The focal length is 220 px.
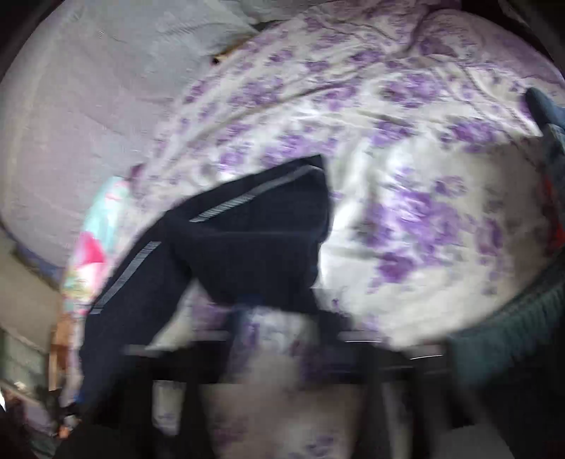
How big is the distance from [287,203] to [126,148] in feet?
2.066

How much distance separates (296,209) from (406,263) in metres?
0.087

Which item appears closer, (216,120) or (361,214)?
(361,214)

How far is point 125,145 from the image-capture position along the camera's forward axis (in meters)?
0.479

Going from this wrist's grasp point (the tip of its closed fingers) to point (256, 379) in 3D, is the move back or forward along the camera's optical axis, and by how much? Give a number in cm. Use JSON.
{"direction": "back", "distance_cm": 2.3}

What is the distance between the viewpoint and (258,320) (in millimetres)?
128

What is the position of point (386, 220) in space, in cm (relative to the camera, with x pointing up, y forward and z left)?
(1.0, 11.4, -5.9)

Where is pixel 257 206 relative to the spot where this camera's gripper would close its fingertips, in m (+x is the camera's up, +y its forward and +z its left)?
(0.062, 0.044, 0.022)

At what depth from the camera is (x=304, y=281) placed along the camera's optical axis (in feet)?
0.396

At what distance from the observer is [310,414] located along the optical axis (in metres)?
0.081

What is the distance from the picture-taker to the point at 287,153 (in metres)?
0.197

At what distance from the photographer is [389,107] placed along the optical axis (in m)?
0.146

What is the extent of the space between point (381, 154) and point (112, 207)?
2.333 feet

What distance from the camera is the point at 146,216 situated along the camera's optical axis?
40.3cm

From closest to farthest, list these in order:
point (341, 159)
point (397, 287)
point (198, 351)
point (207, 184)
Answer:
point (198, 351) → point (397, 287) → point (341, 159) → point (207, 184)

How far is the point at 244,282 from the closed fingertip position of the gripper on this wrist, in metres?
0.028

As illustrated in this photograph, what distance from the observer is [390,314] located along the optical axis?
0.292 ft

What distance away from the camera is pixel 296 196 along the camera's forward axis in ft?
0.526

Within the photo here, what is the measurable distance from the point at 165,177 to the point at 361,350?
1.492ft

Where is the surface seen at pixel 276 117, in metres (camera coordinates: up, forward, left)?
(0.144, 0.230, 0.008)

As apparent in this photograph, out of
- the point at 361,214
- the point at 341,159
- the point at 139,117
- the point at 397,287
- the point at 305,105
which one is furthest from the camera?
the point at 139,117

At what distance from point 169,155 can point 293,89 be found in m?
0.293

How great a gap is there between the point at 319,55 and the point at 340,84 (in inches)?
3.44

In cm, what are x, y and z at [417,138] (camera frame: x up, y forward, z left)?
(7.2, 12.1, -9.6)

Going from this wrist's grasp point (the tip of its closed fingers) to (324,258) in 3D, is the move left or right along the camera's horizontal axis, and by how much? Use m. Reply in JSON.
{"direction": "right", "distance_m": 0.023}

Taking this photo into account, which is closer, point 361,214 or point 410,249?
point 410,249

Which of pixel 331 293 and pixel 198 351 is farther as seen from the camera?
pixel 331 293
